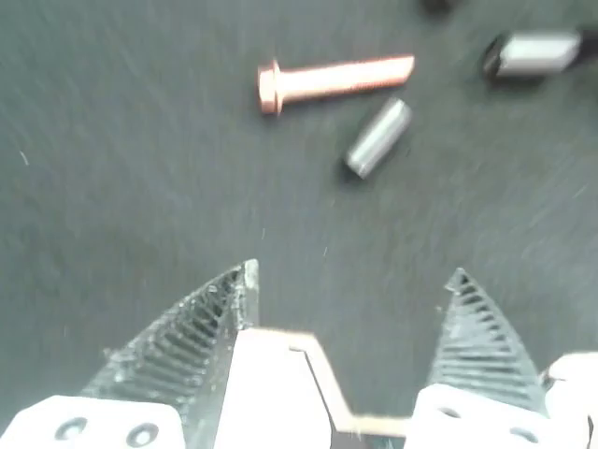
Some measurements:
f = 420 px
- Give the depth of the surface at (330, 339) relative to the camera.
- 23.2 cm.
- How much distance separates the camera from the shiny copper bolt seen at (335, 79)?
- 21.2 cm.
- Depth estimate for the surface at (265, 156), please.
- 21.9 cm.
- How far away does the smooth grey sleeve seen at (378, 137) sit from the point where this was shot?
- 21.0 cm.
